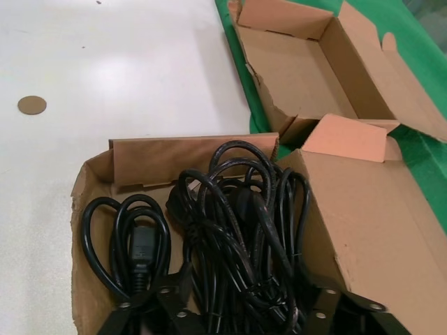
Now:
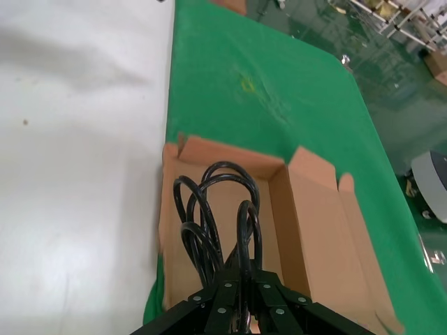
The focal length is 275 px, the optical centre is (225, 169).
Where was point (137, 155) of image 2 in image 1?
[200, 25]
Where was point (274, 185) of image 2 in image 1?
[327, 41]
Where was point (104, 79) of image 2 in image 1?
out of view
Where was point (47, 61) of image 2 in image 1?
out of view
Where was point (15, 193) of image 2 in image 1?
[114, 54]
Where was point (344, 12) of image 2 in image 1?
out of view
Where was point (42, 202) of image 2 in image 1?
[138, 60]
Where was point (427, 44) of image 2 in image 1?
out of view
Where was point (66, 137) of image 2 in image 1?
[137, 14]
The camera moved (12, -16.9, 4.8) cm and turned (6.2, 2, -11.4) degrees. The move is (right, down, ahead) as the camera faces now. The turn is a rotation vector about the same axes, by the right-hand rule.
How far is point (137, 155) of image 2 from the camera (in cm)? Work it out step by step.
Match in image 1: (200, 25)
Lens distortion: small
With the camera's turn undone = (200, 25) rotated by (-6.2, -2, 11.4) degrees = (217, 58)
Parallax in y = 58 - 155 = -97 px
Pixels from centre = 58 - 169 = -111 px
Depth = (focal length * move down - pixels from centre * move ahead) / parallax = (275 * (-16.9) - (-111) * 4.8) / (-97) = (-4647.5 - (-532.8)) / (-97) = -4114.7 / (-97) = 42.4 cm
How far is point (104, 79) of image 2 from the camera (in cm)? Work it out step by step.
Match in image 1: out of view, so can't triangulate
Depth by eye: about 46.3 cm
